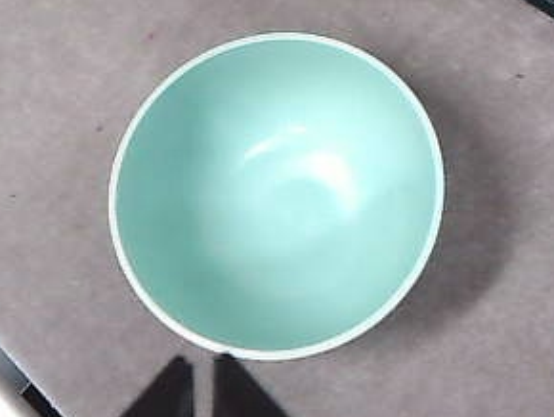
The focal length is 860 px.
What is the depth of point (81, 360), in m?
0.36
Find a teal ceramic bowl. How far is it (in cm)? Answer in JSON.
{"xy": [274, 207], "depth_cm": 35.5}
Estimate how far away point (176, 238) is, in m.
0.34
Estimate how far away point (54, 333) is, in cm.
36.7
